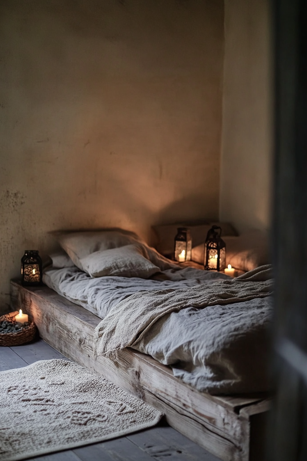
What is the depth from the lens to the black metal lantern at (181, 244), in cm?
360.5
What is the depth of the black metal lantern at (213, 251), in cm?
337.9
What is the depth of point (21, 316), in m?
3.05
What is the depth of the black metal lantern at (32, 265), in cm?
321.9
